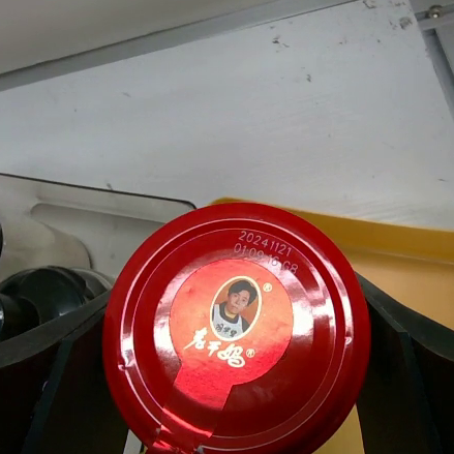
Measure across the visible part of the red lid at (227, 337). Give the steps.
Real size ~ 5.1 cm
Opposite edges: (103, 339), (369, 335)
Size in the image = sqrt((369 - 103)**2 + (339 - 335)**2) = 266 px
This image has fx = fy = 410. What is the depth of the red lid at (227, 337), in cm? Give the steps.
Distance = focal length * real size / size in the image = 410 * 5.1 / 266 = 7.9 cm
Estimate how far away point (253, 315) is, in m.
0.079
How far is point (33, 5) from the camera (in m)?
0.315
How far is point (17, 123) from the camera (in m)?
0.342
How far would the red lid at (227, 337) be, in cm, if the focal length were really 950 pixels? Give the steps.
Distance = focal length * real size / size in the image = 950 * 5.1 / 266 = 18.2 cm
